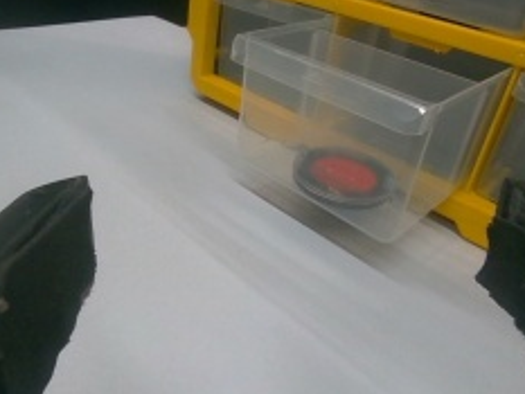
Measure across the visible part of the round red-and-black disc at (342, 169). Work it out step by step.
True span ≈ 3.2 cm
Opposite edges: (342, 149), (342, 206)
Span in the image = 206 - 149 = 57 px
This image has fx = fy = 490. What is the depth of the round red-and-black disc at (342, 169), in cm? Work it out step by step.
Depth = focal length · true span / span in the image = 490 · 3.2 / 57 = 27.5 cm
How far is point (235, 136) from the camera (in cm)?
39.7
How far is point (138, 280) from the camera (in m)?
0.243
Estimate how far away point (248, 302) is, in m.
0.239
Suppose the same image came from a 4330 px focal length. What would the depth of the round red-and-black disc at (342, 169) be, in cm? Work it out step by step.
Depth = focal length · true span / span in the image = 4330 · 3.2 / 57 = 243.1 cm
